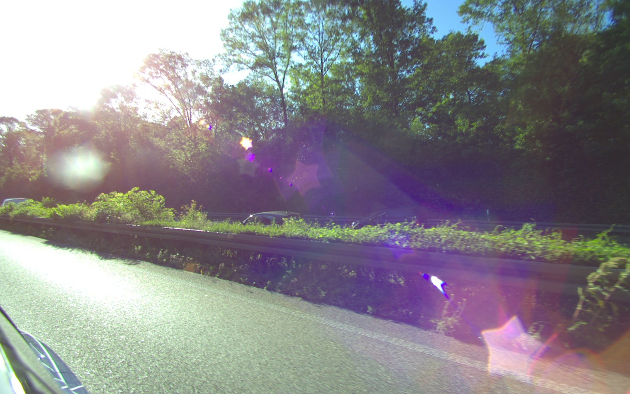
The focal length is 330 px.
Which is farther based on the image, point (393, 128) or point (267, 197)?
point (267, 197)

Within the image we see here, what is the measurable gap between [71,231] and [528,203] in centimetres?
2230

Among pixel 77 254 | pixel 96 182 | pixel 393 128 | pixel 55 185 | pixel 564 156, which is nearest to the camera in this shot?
pixel 77 254

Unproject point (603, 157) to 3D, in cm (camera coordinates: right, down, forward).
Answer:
(1434, -185, 1602)

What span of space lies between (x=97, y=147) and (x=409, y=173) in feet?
187

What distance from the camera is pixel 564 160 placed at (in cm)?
1794

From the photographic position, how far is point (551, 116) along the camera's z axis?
17421 millimetres

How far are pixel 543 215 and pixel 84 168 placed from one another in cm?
5828

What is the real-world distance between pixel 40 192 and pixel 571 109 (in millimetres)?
86190

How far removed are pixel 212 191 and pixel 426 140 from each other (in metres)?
23.0

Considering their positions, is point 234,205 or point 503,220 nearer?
point 503,220

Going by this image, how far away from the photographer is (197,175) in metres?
34.7

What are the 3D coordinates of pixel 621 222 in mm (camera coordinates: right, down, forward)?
(14616, 1198, 15363)

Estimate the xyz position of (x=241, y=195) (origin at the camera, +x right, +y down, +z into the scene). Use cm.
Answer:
(-691, -6, 3280)

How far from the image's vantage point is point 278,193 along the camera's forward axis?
3001cm

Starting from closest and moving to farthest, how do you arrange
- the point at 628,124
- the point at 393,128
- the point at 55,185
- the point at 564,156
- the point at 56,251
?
the point at 56,251 < the point at 628,124 < the point at 564,156 < the point at 393,128 < the point at 55,185

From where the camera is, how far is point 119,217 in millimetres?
10210

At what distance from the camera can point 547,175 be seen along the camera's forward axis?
17.3 meters

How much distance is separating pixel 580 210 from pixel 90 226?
71.7ft

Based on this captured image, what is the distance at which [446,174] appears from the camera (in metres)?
20.4

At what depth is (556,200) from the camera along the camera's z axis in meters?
16.8

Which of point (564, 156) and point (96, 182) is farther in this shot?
point (96, 182)

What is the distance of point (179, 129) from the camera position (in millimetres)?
46606
